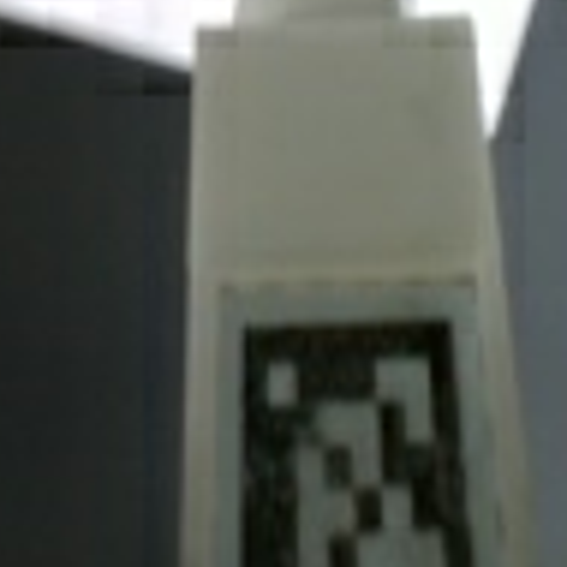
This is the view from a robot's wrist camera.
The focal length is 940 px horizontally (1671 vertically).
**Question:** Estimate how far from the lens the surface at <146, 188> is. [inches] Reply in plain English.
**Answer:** The range from the camera to the surface at <146, 188> is 9.8 inches.

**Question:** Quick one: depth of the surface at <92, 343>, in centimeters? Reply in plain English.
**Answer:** The surface at <92, 343> appears at a camera distance of 27.2 centimeters.

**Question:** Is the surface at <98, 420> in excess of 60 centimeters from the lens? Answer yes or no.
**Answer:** no

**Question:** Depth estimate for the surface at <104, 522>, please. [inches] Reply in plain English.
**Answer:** From the viewpoint of this photo, the surface at <104, 522> is 12.0 inches away.

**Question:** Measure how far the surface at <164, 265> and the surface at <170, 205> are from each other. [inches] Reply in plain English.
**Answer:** In the real scene, the surface at <164, 265> and the surface at <170, 205> are separated by 0.5 inches, point to point.

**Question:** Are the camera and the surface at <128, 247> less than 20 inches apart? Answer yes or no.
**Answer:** yes

